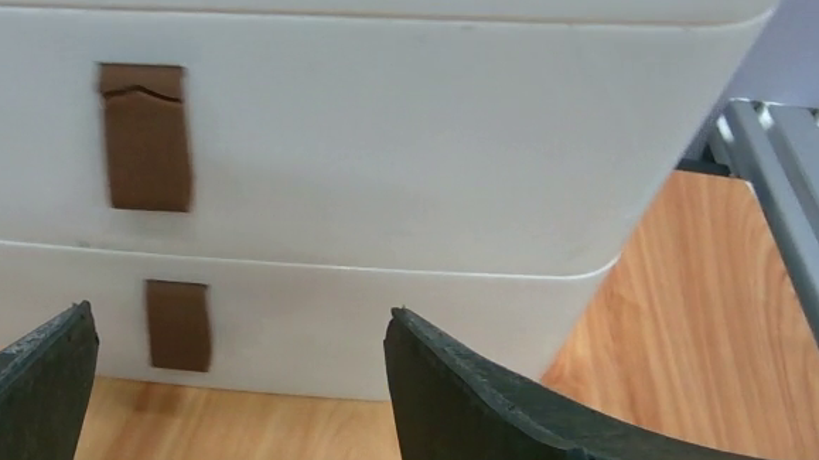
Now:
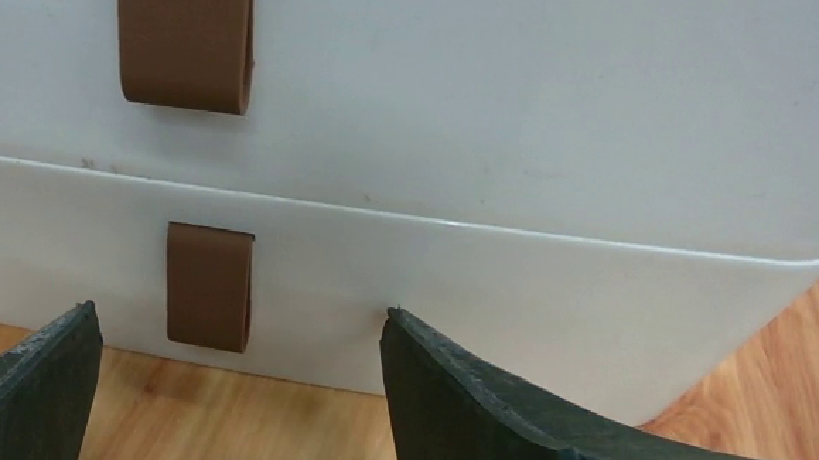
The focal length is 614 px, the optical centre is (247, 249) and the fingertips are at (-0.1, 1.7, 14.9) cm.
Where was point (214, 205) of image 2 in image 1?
[177, 267]
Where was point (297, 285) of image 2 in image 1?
[245, 318]
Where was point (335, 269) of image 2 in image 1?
[271, 305]
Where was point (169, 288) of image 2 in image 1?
[148, 326]
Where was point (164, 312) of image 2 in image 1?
[146, 344]
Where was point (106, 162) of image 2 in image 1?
[96, 241]
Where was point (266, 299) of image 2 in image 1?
[222, 331]
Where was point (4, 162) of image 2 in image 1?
[20, 245]
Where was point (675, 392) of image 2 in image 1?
[539, 373]
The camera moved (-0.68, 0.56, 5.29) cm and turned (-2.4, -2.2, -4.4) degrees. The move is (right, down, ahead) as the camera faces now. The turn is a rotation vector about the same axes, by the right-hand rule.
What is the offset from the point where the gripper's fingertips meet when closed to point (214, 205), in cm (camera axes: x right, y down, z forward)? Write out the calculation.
In image 1: (177, 267)
Lens distortion: small
Without the rotation = (177, 267) rotated by (2.4, 2.2, 4.4) degrees = (201, 237)
Disparity in y = 237 - 205 = 32 px
Pixels from centre = 237 - 249 = -12 px
Depth = (focal length × move down - pixels from centre × move ahead) / disparity = (614 × 0.56 - (-12) × 5.29) / 32 = (343.84 - (-63.48)) / 32 = 407.32 / 32 = 12.7 cm
Right of the camera = (x - centre x) × depth / focal length = (214 - 247) × 12.7 / 614 = -0.7 cm
Down from the camera = (y - centre y) × depth / focal length = (205 - 249) × 12.7 / 614 = -0.9 cm
Offset = (right, down, depth) - fingertips = (-0.7, -0.9, 12.7) - (-0.1, 1.7, 14.9) = (-0.6, -2.6, -2.2) cm
Between the fingers? no
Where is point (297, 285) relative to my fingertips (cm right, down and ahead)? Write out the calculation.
In image 1: (245, 318)
Lens distortion: small
Without the rotation = (245, 318) rotated by (2.4, 2.2, 4.4) degrees = (264, 293)
Disparity in x = 264 - 297 = -33 px
Pixels from centre = 264 - 247 = 17 px
Depth = (focal length × move right - pixels from centre × move ahead) / disparity = (614 × (-0.68) - 17 × 5.29) / (-33) = (-417.52 - 89.93) / (-33) = -507.45 / (-33) = 15.4 cm
Right of the camera = (x - centre x) × depth / focal length = (297 - 247) × 15.4 / 614 = 1.3 cm
Down from the camera = (y - centre y) × depth / focal length = (285 - 249) × 15.4 / 614 = 0.9 cm
Offset = (right, down, depth) - fingertips = (1.3, 0.9, 15.4) - (-0.1, 1.7, 14.9) = (1.4, -0.8, 0.5) cm
Between the fingers? maybe
